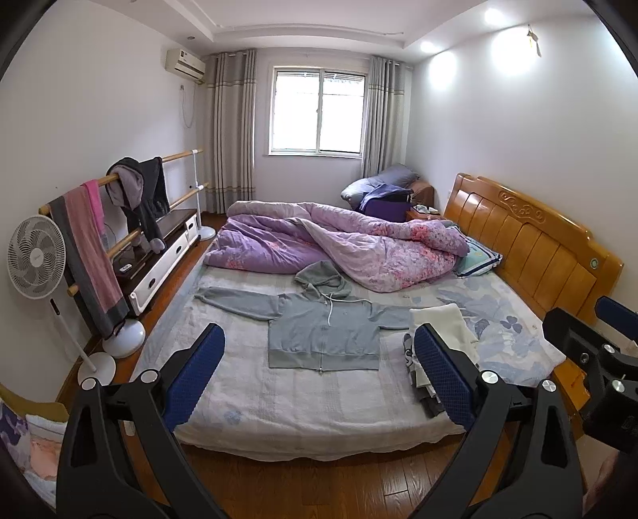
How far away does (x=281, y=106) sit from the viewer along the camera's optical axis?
10.343 feet

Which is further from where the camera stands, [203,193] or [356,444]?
[203,193]

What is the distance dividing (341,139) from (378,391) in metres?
3.50

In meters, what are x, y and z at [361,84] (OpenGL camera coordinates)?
(0.648, 2.623, -3.014)

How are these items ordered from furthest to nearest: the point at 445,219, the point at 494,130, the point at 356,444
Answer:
1. the point at 445,219
2. the point at 494,130
3. the point at 356,444

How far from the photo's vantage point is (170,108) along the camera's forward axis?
7.007 feet

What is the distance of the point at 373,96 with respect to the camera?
9.621 ft

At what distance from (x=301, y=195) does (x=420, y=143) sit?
6.314 feet

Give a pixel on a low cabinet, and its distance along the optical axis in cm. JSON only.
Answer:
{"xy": [167, 255], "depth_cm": 197.1}

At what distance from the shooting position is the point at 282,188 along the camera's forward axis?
11.707ft

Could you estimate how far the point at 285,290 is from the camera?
124.9 cm

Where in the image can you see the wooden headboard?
(530, 243)

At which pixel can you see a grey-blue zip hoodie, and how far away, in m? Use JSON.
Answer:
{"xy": [323, 331], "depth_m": 0.997}

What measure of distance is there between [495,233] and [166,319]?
216.7 centimetres

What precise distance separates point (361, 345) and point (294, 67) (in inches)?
144.44

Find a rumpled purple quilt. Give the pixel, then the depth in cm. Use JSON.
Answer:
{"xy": [339, 248], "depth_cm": 140.6}

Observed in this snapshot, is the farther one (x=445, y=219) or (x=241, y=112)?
(x=241, y=112)

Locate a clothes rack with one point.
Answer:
(108, 179)

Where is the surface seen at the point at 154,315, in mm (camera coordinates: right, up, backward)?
(-1349, -479, -1634)

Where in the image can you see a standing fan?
(36, 255)

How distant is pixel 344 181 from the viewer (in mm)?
3568

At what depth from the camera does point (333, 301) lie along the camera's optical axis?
3.889 ft

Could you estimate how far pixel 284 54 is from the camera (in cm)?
264.4
